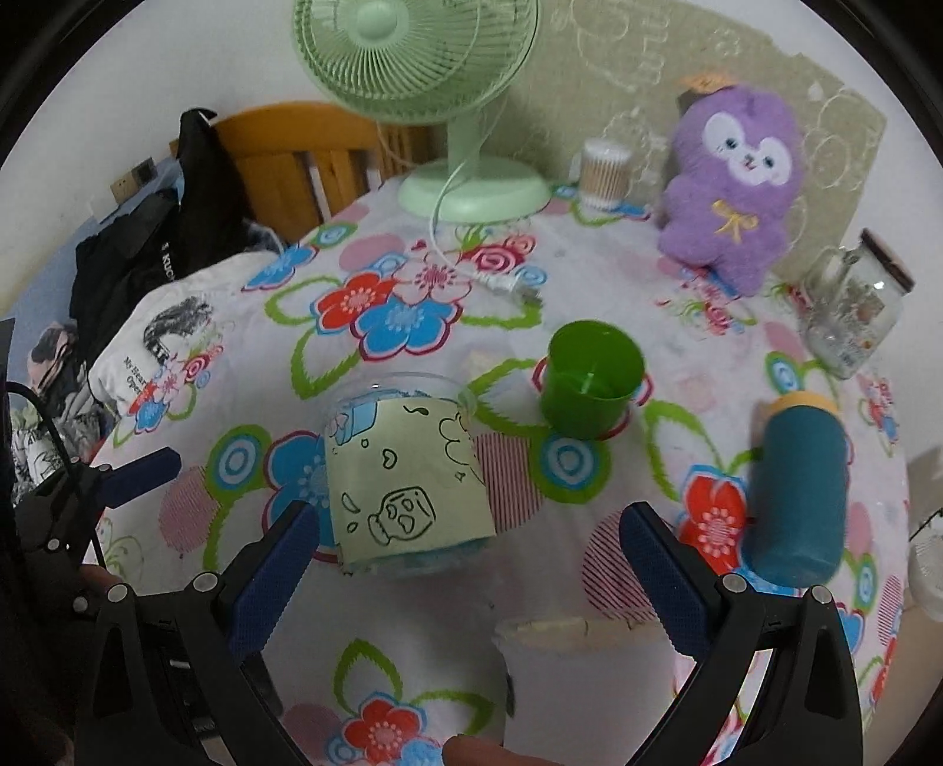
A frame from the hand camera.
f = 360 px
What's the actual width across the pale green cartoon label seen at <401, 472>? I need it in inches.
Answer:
2.3in.
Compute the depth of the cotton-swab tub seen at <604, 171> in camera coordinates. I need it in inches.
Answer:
12.4in.
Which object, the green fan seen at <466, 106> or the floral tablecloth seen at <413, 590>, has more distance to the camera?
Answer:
The green fan.
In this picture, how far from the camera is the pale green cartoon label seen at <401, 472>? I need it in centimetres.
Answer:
12.4cm.
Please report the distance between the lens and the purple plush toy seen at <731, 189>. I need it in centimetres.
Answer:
21.5cm.
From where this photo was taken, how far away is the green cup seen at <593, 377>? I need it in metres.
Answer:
0.211m.
